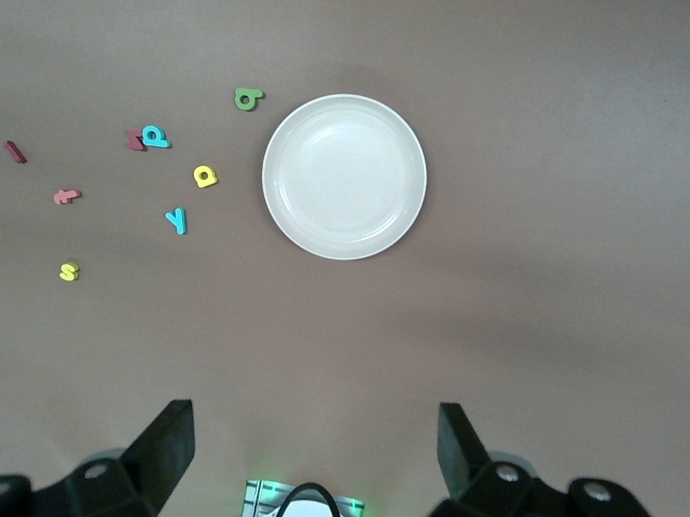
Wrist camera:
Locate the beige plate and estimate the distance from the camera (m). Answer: [346, 107], 0.488 m
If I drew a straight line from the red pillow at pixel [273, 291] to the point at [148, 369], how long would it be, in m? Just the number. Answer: red pillow not visible
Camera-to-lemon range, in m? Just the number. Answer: not in view
